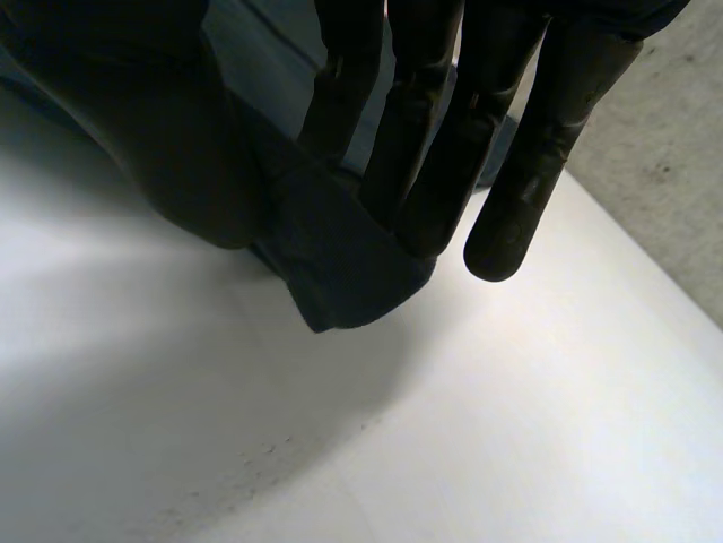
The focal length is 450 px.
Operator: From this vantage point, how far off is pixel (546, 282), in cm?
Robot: 36.1
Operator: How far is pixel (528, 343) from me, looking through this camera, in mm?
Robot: 298
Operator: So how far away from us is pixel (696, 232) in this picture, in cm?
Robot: 50.2
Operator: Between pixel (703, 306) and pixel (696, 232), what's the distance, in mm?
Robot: 85
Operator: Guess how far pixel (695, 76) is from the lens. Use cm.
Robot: 48.1
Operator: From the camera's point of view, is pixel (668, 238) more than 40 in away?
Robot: No.
